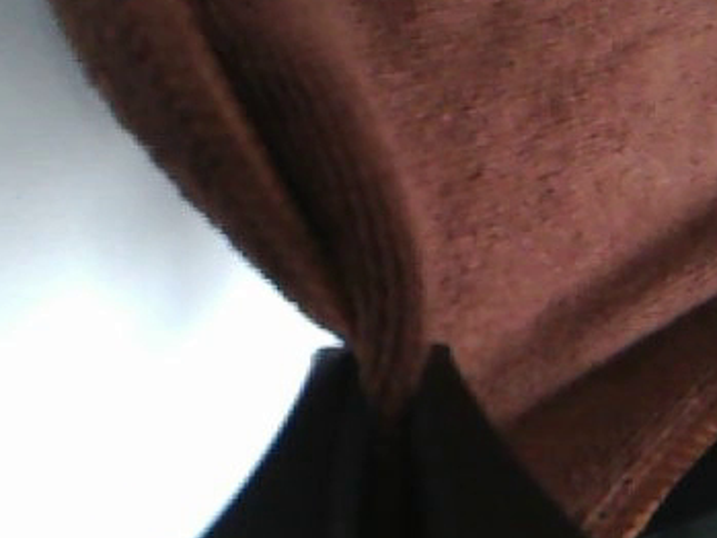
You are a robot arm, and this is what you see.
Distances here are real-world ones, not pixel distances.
Any idea how far point column 212, row 261 is from point column 136, row 380? Round it.
=> ~2 cm
What's the depth of point column 116, row 251 in this frame? Round it.
=> ~14 cm
How far is point column 79, row 514 from where the picture was taken? Round it.
=> ~17 cm
Camera distance of point column 50, row 405? Round it.
=> ~15 cm
How far is point column 50, row 405 away from point column 298, row 534? Round it.
=> ~8 cm
Point column 212, row 261 and point column 298, row 534: which of them is farther from the lens?
=> point column 212, row 261
How far does the camera sit from point column 539, row 512? Round it.
=> ~8 cm
